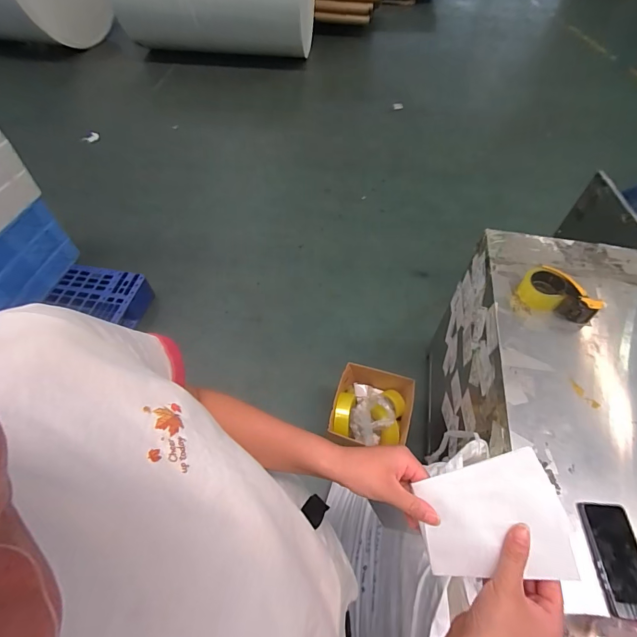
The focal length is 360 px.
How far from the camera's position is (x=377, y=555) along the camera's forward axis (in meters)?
0.971

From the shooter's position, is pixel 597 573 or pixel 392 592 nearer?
pixel 597 573

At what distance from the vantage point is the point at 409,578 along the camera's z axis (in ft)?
2.625

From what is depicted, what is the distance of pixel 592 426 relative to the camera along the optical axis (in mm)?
797

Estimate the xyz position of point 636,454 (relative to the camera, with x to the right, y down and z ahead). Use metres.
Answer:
(0.650, 0.274, 0.758)

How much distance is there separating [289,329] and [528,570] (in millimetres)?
1662

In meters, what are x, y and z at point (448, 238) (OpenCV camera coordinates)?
(0.814, -0.509, 2.229)

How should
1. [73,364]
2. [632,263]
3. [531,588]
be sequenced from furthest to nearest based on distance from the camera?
[632,263] → [531,588] → [73,364]

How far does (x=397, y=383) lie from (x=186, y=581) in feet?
4.282

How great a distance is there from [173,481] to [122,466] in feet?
0.122

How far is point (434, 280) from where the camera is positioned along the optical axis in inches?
82.86

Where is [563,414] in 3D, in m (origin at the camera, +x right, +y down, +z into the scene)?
(0.539, 0.208, 0.812)

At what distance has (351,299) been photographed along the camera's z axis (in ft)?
7.048

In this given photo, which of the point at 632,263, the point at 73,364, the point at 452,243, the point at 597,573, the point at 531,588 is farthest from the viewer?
the point at 452,243

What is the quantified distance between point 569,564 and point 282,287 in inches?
76.03

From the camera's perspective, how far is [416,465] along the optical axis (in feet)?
1.354

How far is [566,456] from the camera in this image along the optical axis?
766mm

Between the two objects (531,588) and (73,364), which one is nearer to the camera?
(73,364)

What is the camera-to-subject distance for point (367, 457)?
420 millimetres

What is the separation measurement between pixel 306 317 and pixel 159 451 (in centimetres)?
178.8

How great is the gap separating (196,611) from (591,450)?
846 millimetres

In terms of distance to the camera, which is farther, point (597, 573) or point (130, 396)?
point (597, 573)

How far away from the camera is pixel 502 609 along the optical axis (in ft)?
1.085
